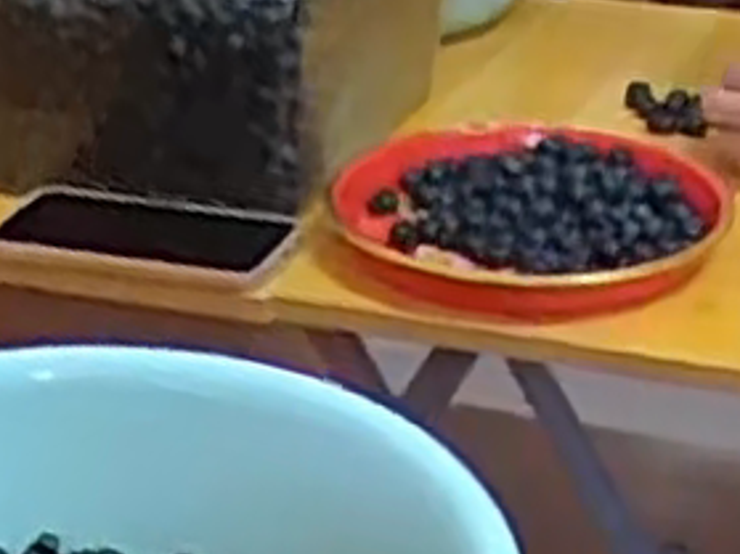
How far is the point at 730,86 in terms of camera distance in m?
1.00

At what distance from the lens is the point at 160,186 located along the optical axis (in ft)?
3.31

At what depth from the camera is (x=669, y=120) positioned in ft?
3.54

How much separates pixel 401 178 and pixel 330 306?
0.12 meters

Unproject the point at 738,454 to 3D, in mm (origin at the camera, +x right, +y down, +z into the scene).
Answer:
(366, 176, 1632)

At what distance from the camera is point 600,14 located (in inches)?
49.36

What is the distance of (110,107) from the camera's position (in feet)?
3.17

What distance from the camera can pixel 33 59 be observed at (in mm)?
954

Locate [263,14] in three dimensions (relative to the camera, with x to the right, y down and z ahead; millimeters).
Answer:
(-53, -132, 868)

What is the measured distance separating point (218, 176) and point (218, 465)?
402mm

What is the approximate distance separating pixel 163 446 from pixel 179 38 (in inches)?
13.78

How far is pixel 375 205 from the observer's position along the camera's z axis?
3.148 feet

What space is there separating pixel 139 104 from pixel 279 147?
3.53 inches

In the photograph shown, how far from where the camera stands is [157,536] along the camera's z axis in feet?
2.02

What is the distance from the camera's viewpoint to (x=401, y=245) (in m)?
0.92

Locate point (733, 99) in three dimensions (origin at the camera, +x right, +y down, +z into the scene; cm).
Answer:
(21.4, -10.4, 98.4)

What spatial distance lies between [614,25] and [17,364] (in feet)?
2.39
